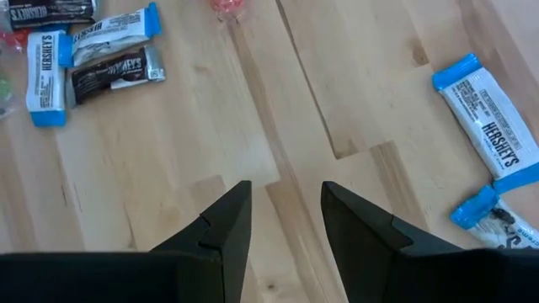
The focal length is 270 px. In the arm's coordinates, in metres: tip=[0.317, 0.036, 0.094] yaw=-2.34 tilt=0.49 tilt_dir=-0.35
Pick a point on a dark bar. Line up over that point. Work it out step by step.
Dark bar: at (114, 76)
Going straight down, the gripper lands at: (310, 185)
Error right in the picture ≈ -0.154 m
Error up in the picture ≈ 0.087 m
Picture right, in the arm's axes = (cos(yaw), sin(yaw)) = (cos(-2.34), sin(-2.34)) = (-0.696, -0.718)
Picture up, in the arm's axes = (-sin(yaw), cos(yaw)) = (0.718, -0.696)
Move = error right × picture right + error up × picture up = -0.154 × (-0.696, -0.718) + 0.087 × (0.718, -0.696) = (0.170, 0.050) m
Goal = tip + move = (0.317, 0.036) + (0.170, 0.050) = (0.487, 0.086) m
Length of the move = √(0.170² + 0.050²) = 0.177 m
Lined up before the move (within 0.02 m)? 0.177 ≥ 0.02, so no
